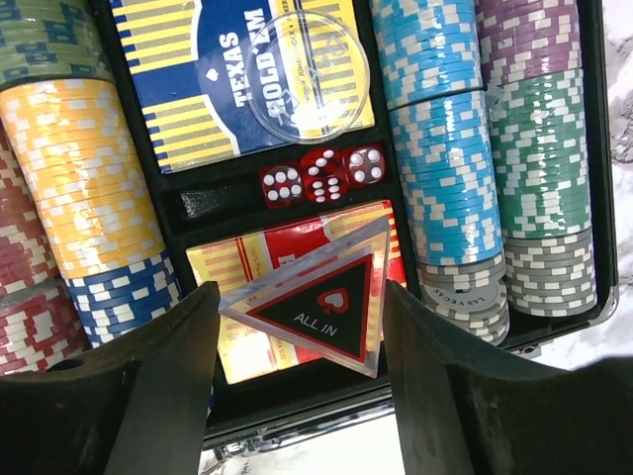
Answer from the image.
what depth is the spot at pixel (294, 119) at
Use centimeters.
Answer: 15.8 cm
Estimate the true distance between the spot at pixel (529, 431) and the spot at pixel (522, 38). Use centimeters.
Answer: 15.4 cm
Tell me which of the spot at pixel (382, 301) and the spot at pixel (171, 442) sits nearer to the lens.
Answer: the spot at pixel (171, 442)
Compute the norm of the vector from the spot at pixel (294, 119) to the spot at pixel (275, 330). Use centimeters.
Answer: 8.4 cm
